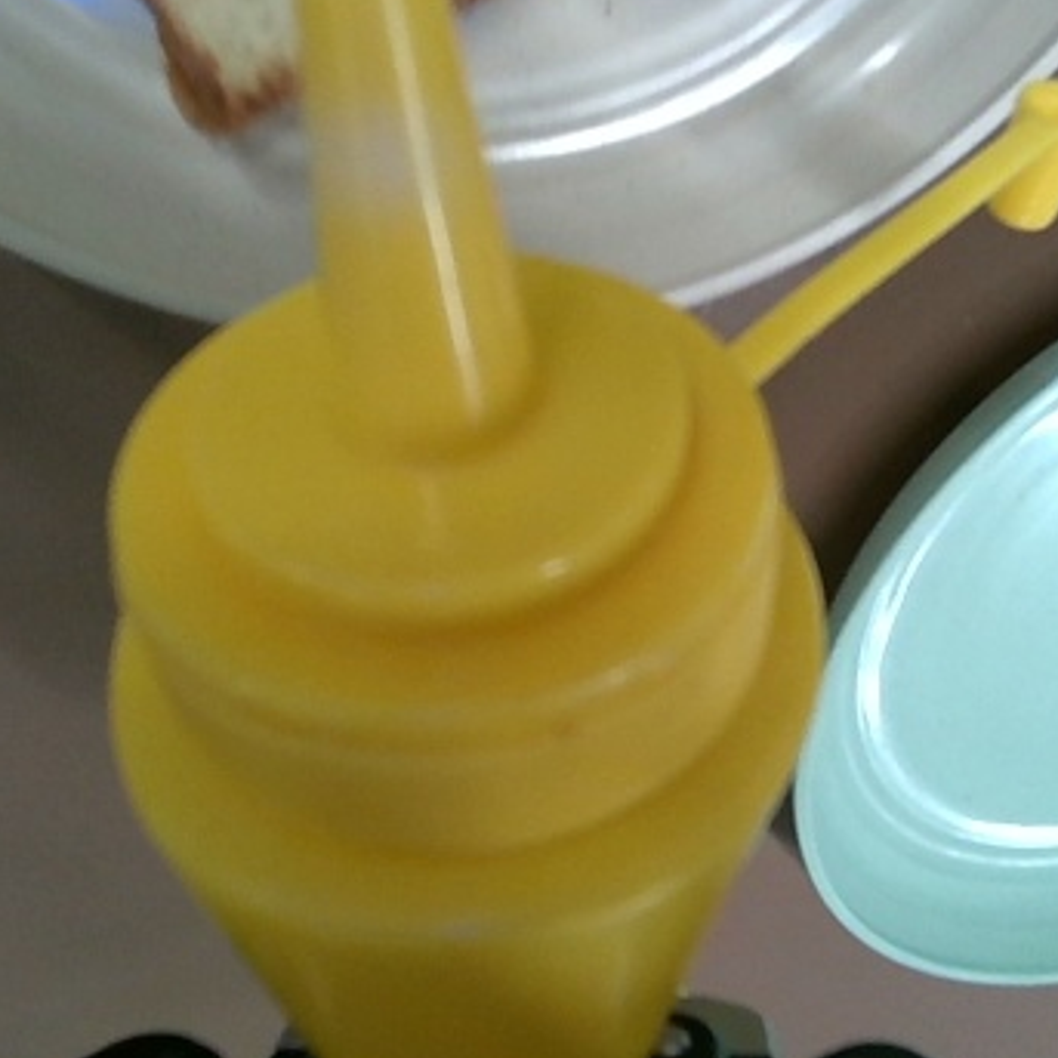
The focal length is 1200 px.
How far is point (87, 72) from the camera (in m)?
0.14
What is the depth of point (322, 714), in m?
0.07
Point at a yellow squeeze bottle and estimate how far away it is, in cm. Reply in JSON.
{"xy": [448, 701], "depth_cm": 7.0}
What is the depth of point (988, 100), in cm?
15.7
